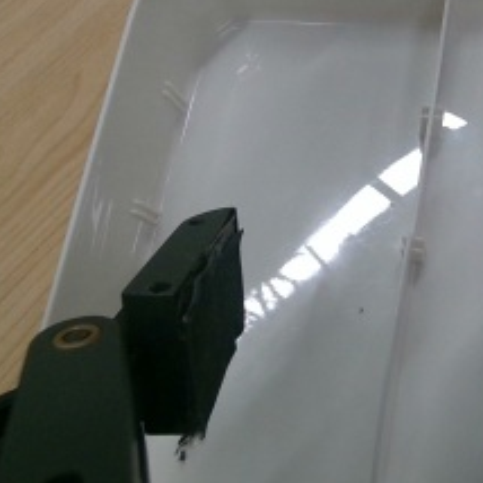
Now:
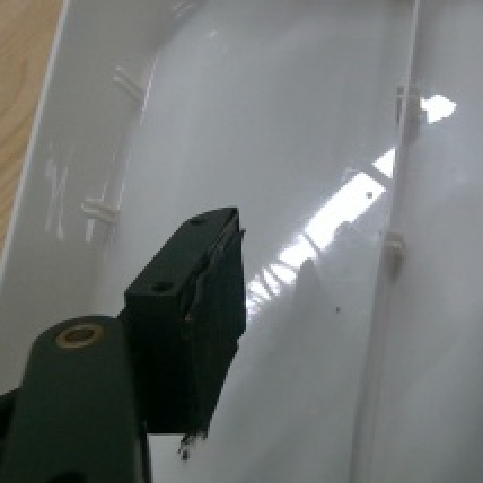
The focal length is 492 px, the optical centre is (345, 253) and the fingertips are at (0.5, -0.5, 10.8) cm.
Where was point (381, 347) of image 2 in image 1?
[400, 346]
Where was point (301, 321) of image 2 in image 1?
[322, 321]
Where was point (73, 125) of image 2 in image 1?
[126, 132]
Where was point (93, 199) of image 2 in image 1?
[140, 201]
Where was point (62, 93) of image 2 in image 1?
[119, 104]
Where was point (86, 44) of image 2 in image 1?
[142, 60]
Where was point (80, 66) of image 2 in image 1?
[135, 80]
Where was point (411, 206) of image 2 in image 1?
[432, 215]
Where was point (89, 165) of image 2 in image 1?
[137, 170]
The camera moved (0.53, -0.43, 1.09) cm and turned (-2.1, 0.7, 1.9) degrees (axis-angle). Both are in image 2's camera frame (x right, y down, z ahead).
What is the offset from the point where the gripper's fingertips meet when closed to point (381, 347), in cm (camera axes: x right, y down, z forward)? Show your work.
Match in image 1: (400, 346)
Lens distortion: small
Without the rotation = (400, 346) rotated by (2.1, -0.7, -1.9) degrees = (396, 326)
Shift in y = 326 - 347 = -21 px
Pixels from centre = 326 - 253 = 73 px
Depth = (focal length * move down - pixels from centre * move ahead) / shift = (492 * (-0.43) - 73 * 1.09) / (-21) = (-211.56 - 79.57) / (-21) = -291.13 / (-21) = 13.9 cm
Right of the camera = (x - centre x) * depth / focal length = (381 - 345) * 13.9 / 492 = 1.0 cm
Down from the camera = (y - centre y) * depth / focal length = (347 - 253) * 13.9 / 492 = 2.7 cm
From the fingertips = (right, down, depth) - fingertips = (1.0, 2.7, 13.9) - (0.5, -0.5, 10.8) = (0.5, 3.2, 3.1) cm
Between the fingers? no
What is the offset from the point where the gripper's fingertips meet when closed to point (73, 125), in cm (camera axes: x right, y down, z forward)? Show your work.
Match in image 1: (126, 132)
Lens distortion: small
Without the rotation = (126, 132) rotated by (2.1, -0.7, -1.9) degrees = (112, 120)
Shift in x = 112 - 73 = 39 px
Pixels from centre = 112 - 345 = -233 px
Depth = (focal length * move right - pixels from centre * move ahead) / shift = (492 * 0.53 - (-233) * 1.09) / 39 = (260.76 - (-253.97)) / 39 = 514.73 / 39 = 13.2 cm
Right of the camera = (x - centre x) * depth / focal length = (73 - 345) * 13.2 / 492 = -7.3 cm
Down from the camera = (y - centre y) * depth / focal length = (125 - 253) * 13.2 / 492 = -3.4 cm
From the fingertips = (right, down, depth) - fingertips = (-7.3, -3.4, 13.2) - (0.5, -0.5, 10.8) = (-7.8, -2.9, 2.4) cm
Between the fingers? no
